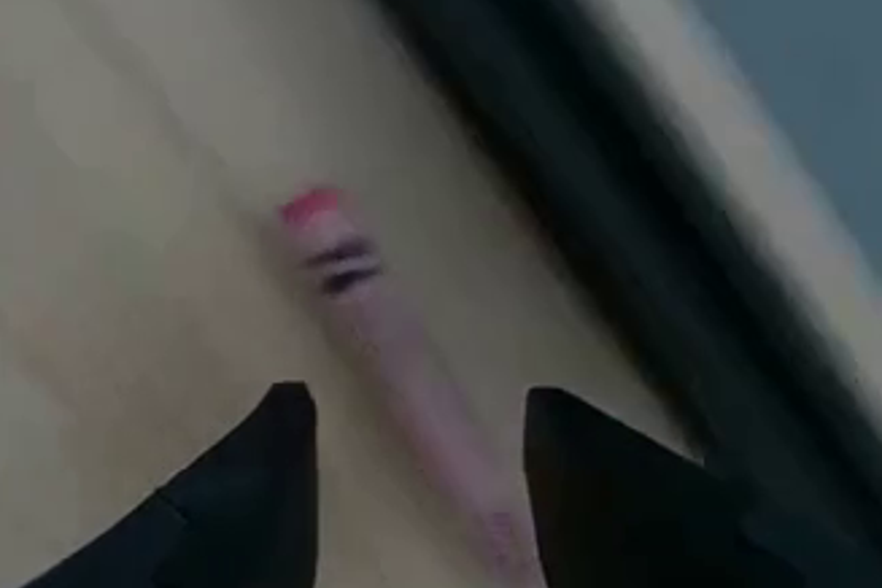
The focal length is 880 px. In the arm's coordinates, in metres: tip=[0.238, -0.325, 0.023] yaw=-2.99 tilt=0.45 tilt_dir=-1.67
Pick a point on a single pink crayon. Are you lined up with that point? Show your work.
Single pink crayon: at (395, 373)
Where the gripper would land: (402, 408)
Gap right in the image ~ -0.001 m
Gap up in the image ~ 0.005 m
Image right, in the arm's axes = (cos(yaw), sin(yaw)) = (cos(-2.99), sin(-2.99)) = (-0.989, -0.151)
Image up, in the arm's axes = (-sin(yaw), cos(yaw)) = (0.151, -0.989)
Move = gap right * image right + gap up * image up = -0.001 * (-0.989, -0.151) + 0.005 * (0.151, -0.989) = (0.002, -0.005) m
Goal = tip + move = (0.238, -0.325) + (0.002, -0.005) = (0.240, -0.330) m
Length of the move = sqrt(0.002**2 + (-0.005)**2) = 0.005 m
Lined up (within 0.02 m)? 0.005 < 0.02, so yes
